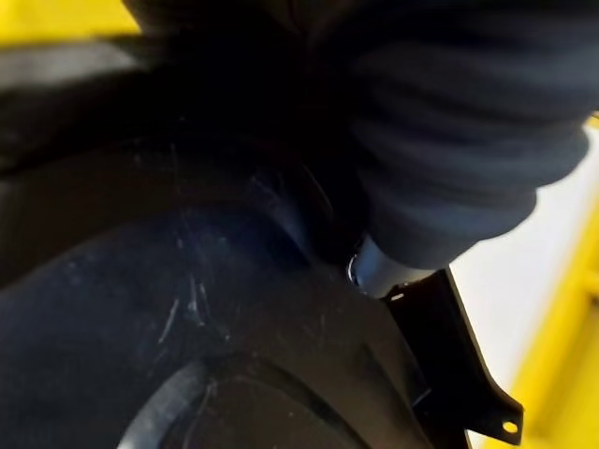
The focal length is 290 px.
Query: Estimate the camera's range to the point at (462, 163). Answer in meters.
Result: About 0.065 m from the camera.
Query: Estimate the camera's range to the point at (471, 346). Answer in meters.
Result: About 0.139 m from the camera.
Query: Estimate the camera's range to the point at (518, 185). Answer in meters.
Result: About 0.067 m from the camera.
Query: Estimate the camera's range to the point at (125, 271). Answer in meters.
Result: About 0.092 m from the camera.
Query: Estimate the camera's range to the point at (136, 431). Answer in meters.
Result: About 0.081 m from the camera.
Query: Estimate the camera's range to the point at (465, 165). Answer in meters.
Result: About 0.065 m from the camera.
